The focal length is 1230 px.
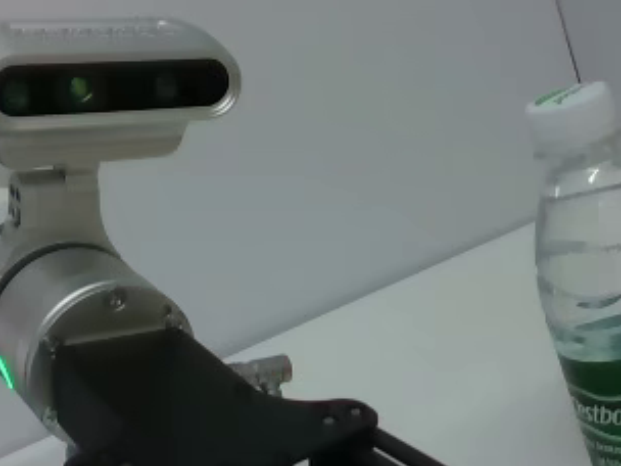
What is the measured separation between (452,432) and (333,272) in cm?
27.5

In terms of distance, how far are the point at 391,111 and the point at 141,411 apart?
57.9 centimetres

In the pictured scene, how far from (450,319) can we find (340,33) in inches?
8.56

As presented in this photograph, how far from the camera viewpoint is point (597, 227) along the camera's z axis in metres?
0.453

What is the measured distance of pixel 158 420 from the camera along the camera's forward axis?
341mm

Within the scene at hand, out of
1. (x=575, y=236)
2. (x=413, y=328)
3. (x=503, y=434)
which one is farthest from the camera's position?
(x=413, y=328)

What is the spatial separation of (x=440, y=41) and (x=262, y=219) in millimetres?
182

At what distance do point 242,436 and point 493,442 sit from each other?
31.2 centimetres

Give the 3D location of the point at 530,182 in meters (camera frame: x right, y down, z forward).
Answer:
(0.167, -0.038, 0.945)

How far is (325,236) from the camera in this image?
898 mm

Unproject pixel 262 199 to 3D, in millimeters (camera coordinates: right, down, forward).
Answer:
(-34, -24, 877)

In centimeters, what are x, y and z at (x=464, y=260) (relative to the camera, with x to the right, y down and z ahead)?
(11.6, 2.1, 92.8)

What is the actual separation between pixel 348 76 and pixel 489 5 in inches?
4.68

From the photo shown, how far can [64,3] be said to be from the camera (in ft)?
2.658

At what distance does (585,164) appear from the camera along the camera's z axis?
0.453 m

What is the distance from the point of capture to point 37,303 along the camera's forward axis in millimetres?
397

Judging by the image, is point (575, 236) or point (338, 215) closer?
point (575, 236)

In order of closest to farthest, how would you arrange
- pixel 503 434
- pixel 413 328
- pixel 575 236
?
pixel 575 236 → pixel 503 434 → pixel 413 328

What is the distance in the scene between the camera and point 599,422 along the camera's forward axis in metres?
0.474

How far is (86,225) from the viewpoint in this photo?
43.5 cm

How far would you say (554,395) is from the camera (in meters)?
0.651

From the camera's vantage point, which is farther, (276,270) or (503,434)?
(276,270)

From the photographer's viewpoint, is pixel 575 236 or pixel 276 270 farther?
pixel 276 270
